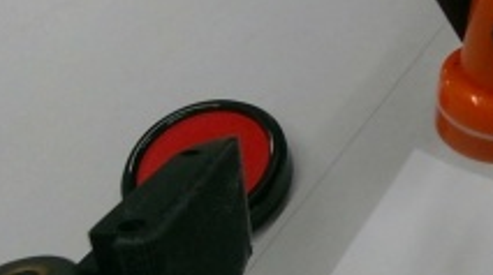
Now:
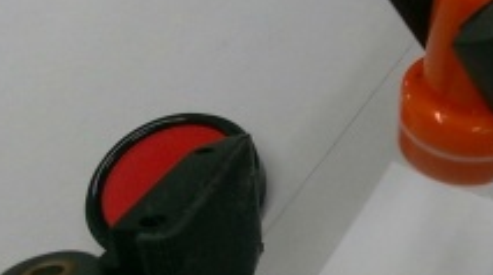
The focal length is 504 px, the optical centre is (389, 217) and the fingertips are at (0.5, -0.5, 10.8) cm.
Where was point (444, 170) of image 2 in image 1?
[478, 148]
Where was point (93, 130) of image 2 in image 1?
[124, 115]
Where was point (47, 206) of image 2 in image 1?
[79, 188]
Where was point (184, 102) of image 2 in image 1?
[215, 90]
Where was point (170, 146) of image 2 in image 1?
[203, 131]
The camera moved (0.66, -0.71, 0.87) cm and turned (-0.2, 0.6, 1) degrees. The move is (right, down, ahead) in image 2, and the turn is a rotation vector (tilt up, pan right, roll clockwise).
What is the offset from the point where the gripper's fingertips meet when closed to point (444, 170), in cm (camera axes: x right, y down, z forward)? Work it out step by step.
In image 1: (478, 148)
Lens distortion: small
Corrected for the turn = (478, 148) rotated by (0.2, -0.6, -1) degrees = (471, 145)
Shift in x = 471 - 444 = 27 px
Pixels from centre = 471 - 389 = 82 px
Depth = (focal length * move right - pixels from centre * move ahead) / shift = (504 * 0.66 - 82 * 0.87) / 27 = (332.64 - 71.34) / 27 = 261.3 / 27 = 9.7 cm
Right of the camera = (x - centre x) * depth / focal length = (444 - 389) * 9.7 / 504 = 1.1 cm
Down from the camera = (y - centre y) * depth / focal length = (170 - 217) * 9.7 / 504 = -0.9 cm
From the fingertips = (right, down, depth) - fingertips = (1.1, -0.9, 9.7) - (0.5, -0.5, 10.8) = (0.6, -0.4, -1.1) cm
Between the fingers? yes
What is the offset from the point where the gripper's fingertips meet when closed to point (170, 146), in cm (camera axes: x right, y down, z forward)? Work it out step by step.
In image 1: (203, 131)
Lens distortion: small
Corrected for the turn = (203, 131) rotated by (0.2, -0.6, -1) degrees = (195, 132)
Shift in x = 195 - 170 = 25 px
Pixels from centre = 195 - 389 = -194 px
Depth = (focal length * move right - pixels from centre * move ahead) / shift = (504 * 0.66 - (-194) * 0.87) / 25 = (332.64 - (-168.78)) / 25 = 501.42 / 25 = 20.1 cm
Right of the camera = (x - centre x) * depth / focal length = (170 - 389) * 20.1 / 504 = -8.7 cm
Down from the camera = (y - centre y) * depth / focal length = (146 - 217) * 20.1 / 504 = -2.8 cm
From the fingertips = (right, down, depth) - fingertips = (-8.7, -2.8, 20.1) - (0.5, -0.5, 10.8) = (-9.2, -2.3, 9.3) cm
Between the fingers? no
